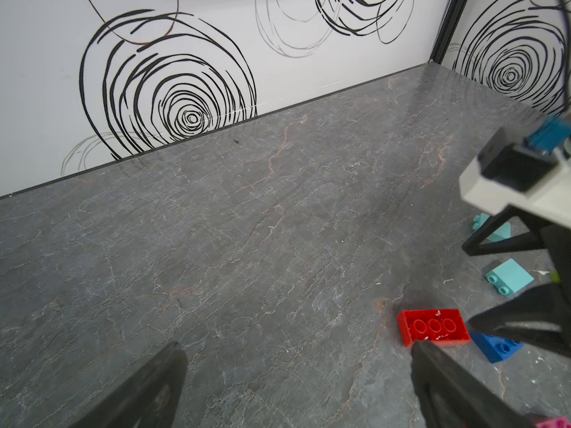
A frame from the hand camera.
The side offset from the fingertips to the light blue block at (507, 277) works out to 10 inches to the right.
Measured along the approach axis, the fingertips are short of the light blue block at (507, 277) by 7 inches.
